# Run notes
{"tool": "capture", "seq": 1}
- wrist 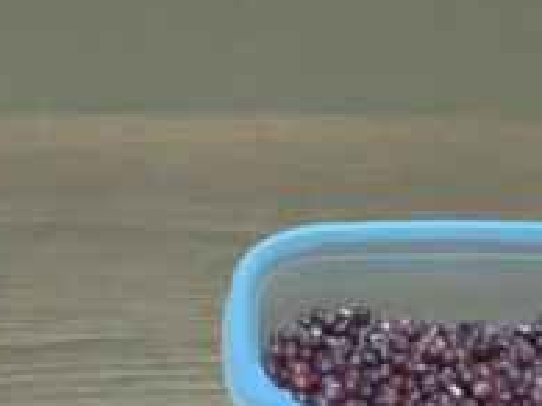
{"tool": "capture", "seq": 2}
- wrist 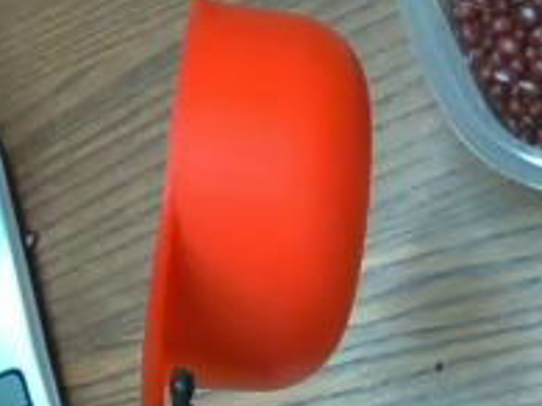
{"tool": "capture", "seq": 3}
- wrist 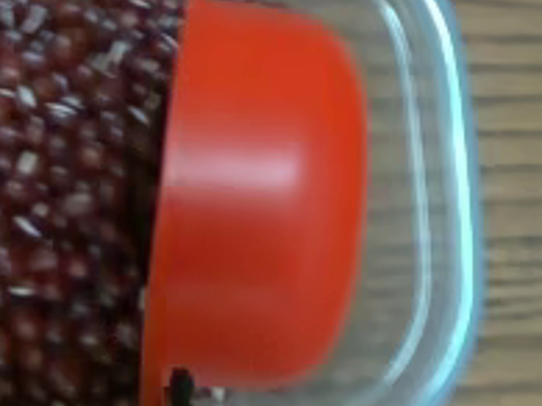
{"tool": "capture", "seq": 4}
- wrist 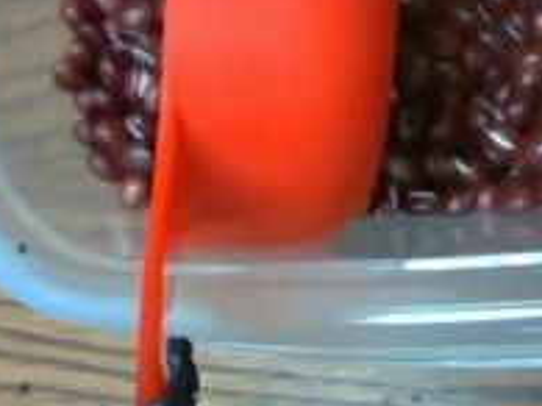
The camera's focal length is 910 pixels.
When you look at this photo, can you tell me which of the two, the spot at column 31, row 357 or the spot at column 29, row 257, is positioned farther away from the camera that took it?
spot at column 31, row 357
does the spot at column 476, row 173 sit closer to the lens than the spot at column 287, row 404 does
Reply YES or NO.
YES
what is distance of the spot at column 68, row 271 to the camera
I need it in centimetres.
13
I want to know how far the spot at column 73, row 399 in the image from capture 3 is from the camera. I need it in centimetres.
18
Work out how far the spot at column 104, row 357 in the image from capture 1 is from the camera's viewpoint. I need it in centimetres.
40
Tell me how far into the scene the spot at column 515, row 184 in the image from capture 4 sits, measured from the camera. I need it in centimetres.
15
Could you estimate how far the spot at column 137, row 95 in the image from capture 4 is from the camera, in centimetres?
16
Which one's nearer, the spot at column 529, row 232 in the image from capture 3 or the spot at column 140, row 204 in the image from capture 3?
spot at column 140, row 204 in the image from capture 3
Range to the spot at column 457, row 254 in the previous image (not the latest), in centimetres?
18
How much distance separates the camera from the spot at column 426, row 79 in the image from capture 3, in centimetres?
18
